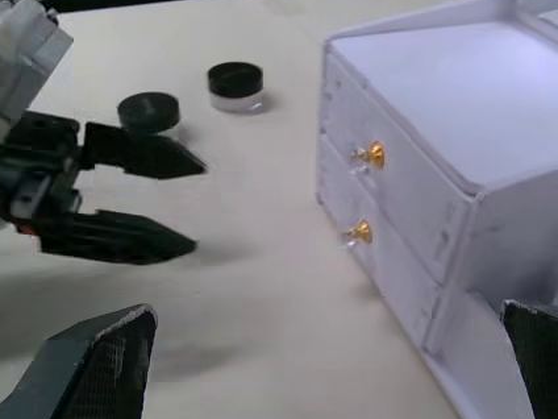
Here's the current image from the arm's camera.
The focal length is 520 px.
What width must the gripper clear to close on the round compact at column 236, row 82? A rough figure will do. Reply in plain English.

The round compact at column 236, row 82 has a width of 2 inches.

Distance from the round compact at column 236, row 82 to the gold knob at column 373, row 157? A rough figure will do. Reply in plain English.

Going straight from the gold knob at column 373, row 157 to the round compact at column 236, row 82 covers 10 inches.

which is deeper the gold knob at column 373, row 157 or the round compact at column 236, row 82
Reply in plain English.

As for the gold knob at column 373, row 157 and the round compact at column 236, row 82, the farther away is the round compact.

